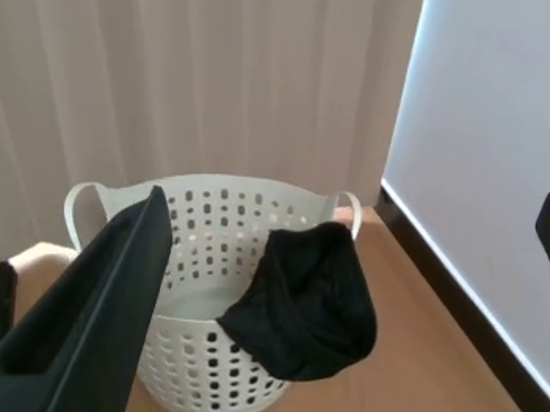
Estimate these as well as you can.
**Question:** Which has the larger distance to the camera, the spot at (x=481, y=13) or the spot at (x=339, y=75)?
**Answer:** spot at (x=339, y=75)

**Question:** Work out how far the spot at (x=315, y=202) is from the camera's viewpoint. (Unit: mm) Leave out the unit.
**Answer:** 954

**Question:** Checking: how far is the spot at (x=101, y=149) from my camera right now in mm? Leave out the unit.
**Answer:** 1151

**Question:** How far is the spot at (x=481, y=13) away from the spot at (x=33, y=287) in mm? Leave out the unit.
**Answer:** 1135

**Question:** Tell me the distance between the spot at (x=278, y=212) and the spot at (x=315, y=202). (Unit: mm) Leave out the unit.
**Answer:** 101

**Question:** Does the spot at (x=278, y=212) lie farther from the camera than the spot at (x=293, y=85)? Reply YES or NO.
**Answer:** NO.

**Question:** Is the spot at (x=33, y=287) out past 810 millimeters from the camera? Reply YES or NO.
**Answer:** YES.

